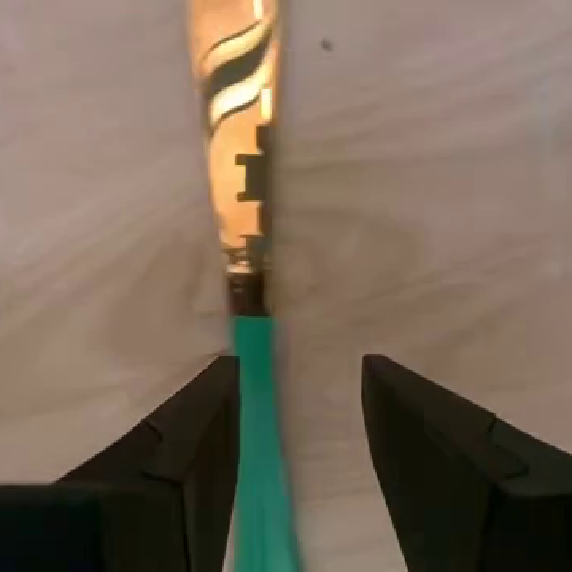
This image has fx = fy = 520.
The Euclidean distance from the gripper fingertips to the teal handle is 52 millimeters.
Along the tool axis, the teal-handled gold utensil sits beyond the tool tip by 19 millimeters.
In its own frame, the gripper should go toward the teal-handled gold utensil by 11 millimeters left and 66 millimeters up.
